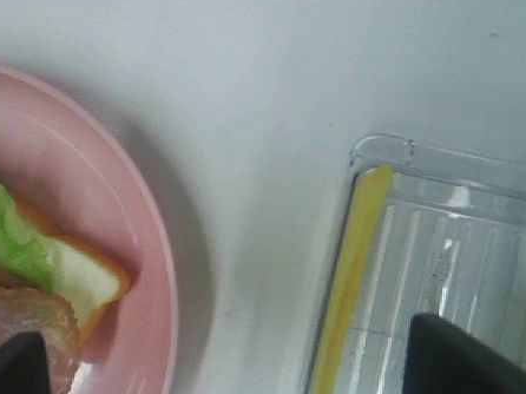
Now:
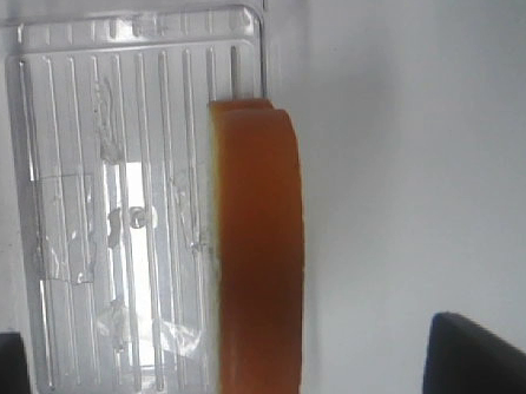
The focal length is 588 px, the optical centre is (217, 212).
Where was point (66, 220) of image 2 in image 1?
[359, 381]
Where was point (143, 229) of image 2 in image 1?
out of view
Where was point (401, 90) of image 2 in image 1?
out of view
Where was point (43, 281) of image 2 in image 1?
out of view
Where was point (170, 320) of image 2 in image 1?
out of view
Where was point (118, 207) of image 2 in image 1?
hidden
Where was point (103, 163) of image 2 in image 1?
hidden
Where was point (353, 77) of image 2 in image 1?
out of view
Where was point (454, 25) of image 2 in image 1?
out of view
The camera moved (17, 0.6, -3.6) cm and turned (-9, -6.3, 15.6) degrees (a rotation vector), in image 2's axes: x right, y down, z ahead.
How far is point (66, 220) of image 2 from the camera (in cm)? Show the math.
In image 1: (359, 381)
Lens distortion: small
With the camera's turn undone = (359, 381) rotated by (9, 6.3, -15.6) degrees = (453, 237)
Shift in x = 453 - 66 = 387 px
Pixels from centre = 453 - 217 = 236 px
Depth = (focal length * move right - pixels from centre * move ahead) / shift = (588 * 17 - 236 * (-3.6)) / 387 = (9996 - (-849.6)) / 387 = 10845.6 / 387 = 28.0 cm
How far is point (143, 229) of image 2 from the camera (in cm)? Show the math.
In image 1: out of view, so can't triangulate
Estimated depth ~ 27.6 cm
